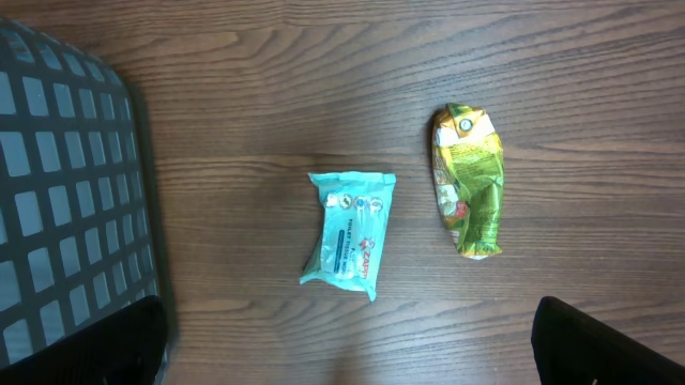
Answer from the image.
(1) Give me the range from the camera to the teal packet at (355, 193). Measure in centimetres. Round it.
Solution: 34 centimetres.
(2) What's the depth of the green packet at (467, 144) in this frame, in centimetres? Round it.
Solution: 29 centimetres.
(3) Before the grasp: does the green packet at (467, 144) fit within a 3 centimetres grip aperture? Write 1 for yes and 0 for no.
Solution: 0
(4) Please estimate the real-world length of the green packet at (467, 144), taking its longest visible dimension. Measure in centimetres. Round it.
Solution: 13 centimetres.
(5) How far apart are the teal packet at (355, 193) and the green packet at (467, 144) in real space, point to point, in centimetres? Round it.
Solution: 11 centimetres.
